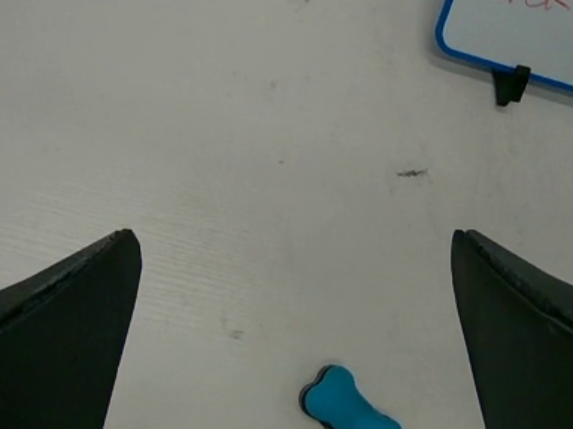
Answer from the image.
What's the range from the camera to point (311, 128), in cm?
Approximately 45.8 cm

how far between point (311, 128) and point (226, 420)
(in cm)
Approximately 22.0 cm

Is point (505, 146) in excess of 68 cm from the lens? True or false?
False

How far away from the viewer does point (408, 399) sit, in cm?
Approximately 43.4 cm

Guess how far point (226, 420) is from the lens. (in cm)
Approximately 40.2 cm

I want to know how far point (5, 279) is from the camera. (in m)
Approximately 0.387 m

